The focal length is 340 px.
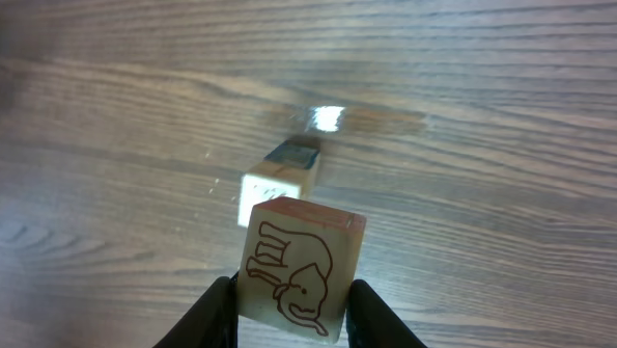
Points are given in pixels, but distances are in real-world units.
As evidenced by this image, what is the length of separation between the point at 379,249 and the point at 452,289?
65 millimetres

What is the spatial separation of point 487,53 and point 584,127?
0.079 meters

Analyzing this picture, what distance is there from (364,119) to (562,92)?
0.127 m

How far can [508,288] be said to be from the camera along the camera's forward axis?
0.258 m

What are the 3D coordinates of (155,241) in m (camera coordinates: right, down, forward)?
(-0.140, 0.062, 0.303)

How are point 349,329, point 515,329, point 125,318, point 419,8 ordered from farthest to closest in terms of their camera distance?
point 125,318 → point 515,329 → point 419,8 → point 349,329

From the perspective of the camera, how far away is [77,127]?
0.938ft

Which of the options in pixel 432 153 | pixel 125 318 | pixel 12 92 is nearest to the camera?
pixel 432 153

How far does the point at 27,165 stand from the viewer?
30.6 centimetres

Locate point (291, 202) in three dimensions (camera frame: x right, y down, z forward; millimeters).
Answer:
(-5, 9, 106)

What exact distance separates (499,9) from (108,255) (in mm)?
377

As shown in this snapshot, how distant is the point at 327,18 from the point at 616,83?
18.7 cm

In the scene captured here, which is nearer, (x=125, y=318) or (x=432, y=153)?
(x=432, y=153)

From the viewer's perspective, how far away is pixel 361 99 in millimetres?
241

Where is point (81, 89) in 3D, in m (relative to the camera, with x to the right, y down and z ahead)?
(-0.191, -0.071, 0.276)

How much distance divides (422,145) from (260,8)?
15.0cm

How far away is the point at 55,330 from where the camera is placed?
36.0 centimetres

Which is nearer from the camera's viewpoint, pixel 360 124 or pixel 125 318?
pixel 360 124

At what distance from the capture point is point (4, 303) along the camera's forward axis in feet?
1.190

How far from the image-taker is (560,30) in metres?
0.210

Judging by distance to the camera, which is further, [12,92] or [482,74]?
[12,92]

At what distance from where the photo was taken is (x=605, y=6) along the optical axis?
7.99 inches

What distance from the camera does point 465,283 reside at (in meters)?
0.263
